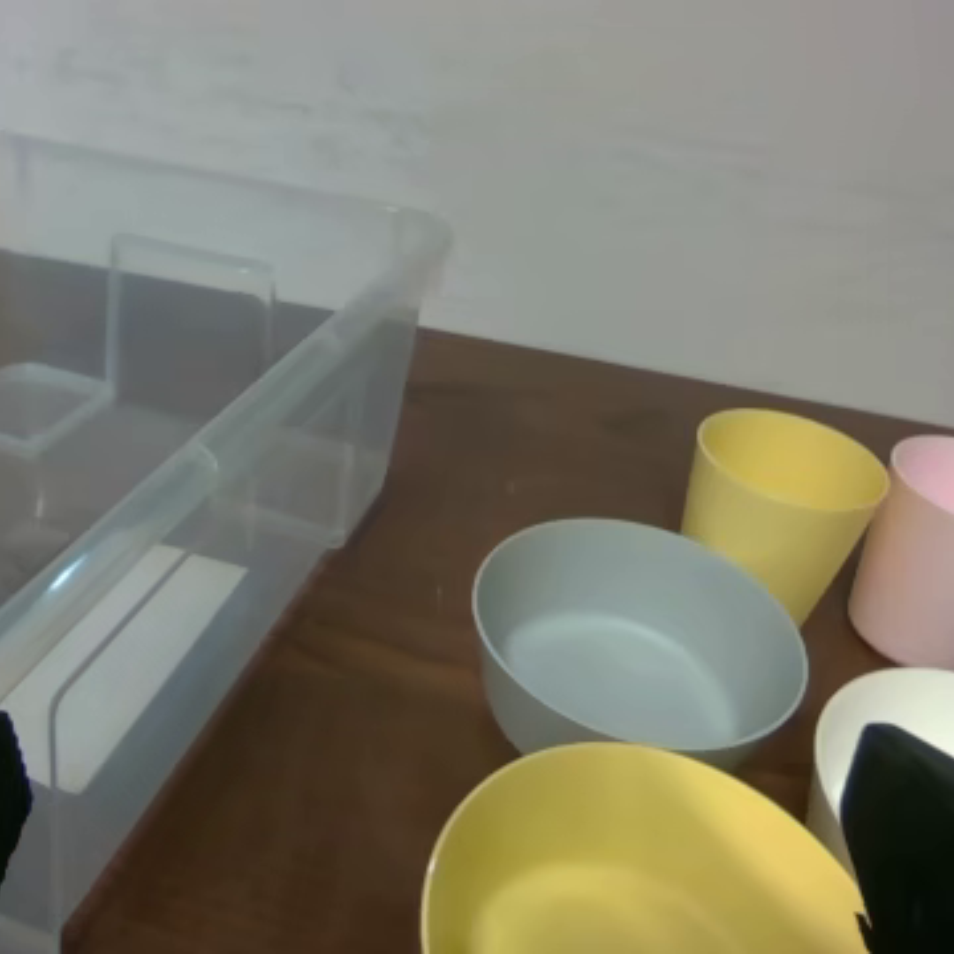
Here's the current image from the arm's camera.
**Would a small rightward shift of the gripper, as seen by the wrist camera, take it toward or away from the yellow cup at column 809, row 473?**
toward

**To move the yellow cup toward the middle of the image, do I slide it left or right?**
left

